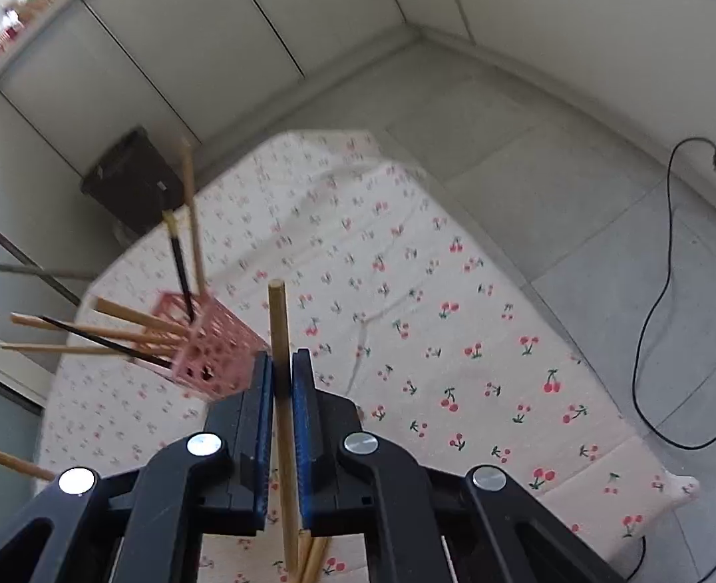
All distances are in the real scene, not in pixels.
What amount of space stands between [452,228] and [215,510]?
34.8 cm

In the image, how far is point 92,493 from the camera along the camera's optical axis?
0.06 metres

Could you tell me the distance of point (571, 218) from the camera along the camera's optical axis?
62.4 cm

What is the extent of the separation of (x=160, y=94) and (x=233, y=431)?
1268 millimetres

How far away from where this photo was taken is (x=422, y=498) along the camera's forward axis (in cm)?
6.8

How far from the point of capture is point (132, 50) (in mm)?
906

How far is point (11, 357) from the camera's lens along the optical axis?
1.588 ft

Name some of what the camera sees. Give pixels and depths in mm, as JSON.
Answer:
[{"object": "cherry-print counter", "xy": [456, 331], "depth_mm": 317}, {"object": "pink holder", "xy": [217, 358], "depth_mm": 309}]

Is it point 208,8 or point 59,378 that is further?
point 208,8

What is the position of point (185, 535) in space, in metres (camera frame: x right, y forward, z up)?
(-0.027, 0.056, -0.042)

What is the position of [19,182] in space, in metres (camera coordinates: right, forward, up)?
(-0.887, 0.788, 0.283)

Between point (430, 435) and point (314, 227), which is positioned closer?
point (430, 435)

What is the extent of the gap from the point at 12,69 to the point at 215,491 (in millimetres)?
1388

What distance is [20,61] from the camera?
758mm

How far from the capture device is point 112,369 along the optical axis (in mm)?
464

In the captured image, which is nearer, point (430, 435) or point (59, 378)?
point (430, 435)

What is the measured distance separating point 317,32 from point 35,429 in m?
1.26

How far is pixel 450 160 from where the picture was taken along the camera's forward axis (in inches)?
32.34
